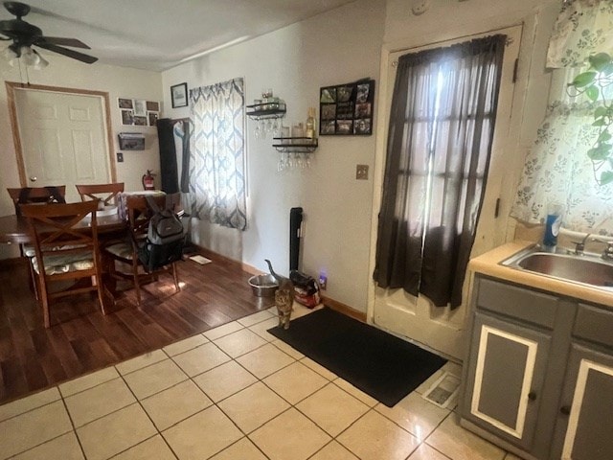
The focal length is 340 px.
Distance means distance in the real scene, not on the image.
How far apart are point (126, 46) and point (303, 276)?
118 inches

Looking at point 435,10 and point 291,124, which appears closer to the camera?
point 435,10

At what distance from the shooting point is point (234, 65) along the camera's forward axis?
3576 mm

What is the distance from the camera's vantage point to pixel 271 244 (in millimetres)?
3557

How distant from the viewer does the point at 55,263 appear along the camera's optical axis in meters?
2.65

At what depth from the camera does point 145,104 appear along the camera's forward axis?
465cm

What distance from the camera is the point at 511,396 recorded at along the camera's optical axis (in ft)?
5.00

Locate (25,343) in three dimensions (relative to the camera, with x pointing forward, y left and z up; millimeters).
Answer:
(2396, 1953, -789)

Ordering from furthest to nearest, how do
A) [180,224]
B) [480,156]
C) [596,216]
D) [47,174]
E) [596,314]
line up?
[47,174], [180,224], [480,156], [596,216], [596,314]

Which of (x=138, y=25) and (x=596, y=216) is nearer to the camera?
(x=596, y=216)

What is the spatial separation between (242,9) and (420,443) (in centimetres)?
305

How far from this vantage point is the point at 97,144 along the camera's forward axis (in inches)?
174

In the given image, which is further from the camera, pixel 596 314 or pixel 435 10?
pixel 435 10

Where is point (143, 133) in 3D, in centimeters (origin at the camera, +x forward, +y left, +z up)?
(473, 224, 132)

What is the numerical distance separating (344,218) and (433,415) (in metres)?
1.52

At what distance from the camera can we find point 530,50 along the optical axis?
1.78m

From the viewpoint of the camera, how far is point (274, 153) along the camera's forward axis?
3334 millimetres

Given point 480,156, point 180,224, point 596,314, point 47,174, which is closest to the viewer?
point 596,314

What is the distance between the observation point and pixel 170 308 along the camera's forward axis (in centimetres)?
299

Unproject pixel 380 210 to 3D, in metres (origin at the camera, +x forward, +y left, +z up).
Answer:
(2.52, -0.54, 0.14)

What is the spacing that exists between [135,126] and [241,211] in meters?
2.16

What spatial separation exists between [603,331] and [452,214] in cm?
101

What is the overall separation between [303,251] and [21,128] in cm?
349
